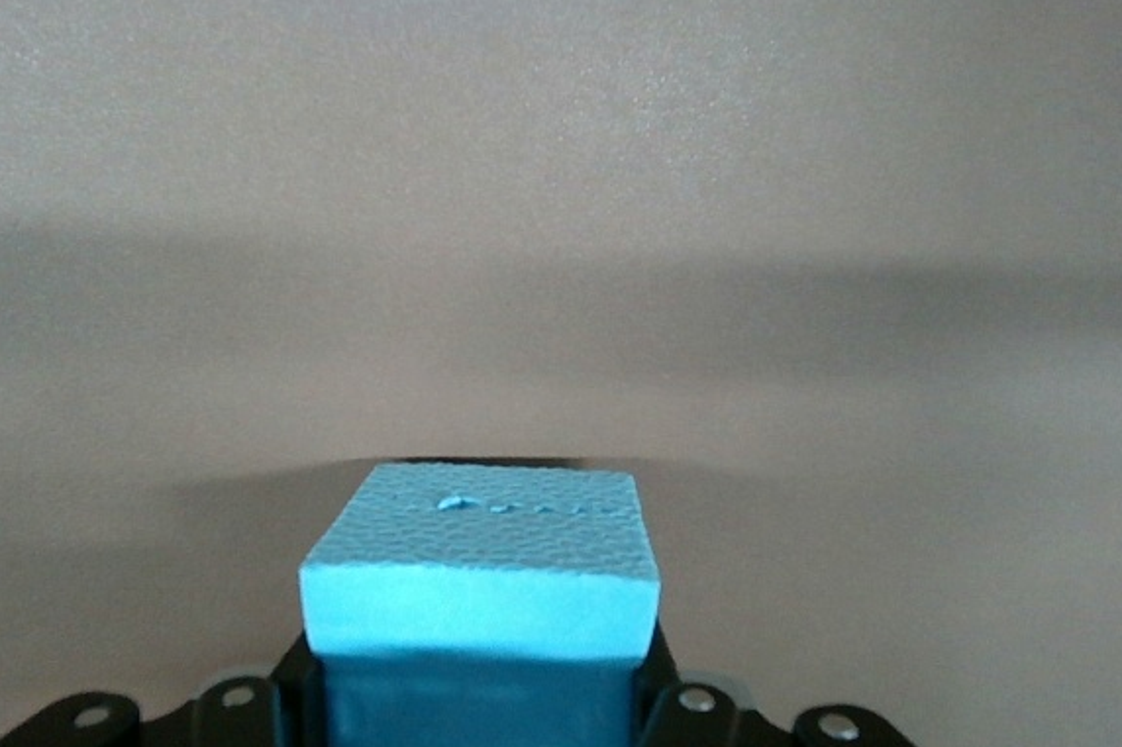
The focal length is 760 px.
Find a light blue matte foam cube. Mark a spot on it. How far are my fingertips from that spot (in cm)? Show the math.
Where the fingertips would meet: at (490, 652), depth ≈ 16.4 cm
Light blue matte foam cube: at (481, 600), depth ≈ 12.5 cm
Forward = object depth − fingertip depth = 12.5 − 16.4 = -3.9 cm
Right of the fingertips ≈ 0.1 cm
Down from the fingertips ≈ -2.4 cm
Total distance = √(forward² + right² + down²) = √((-3.9)² + 0.1² + (-2.4)²) = 4.6 cm
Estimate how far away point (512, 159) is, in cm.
17.3
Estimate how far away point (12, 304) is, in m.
0.16
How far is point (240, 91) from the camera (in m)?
0.16
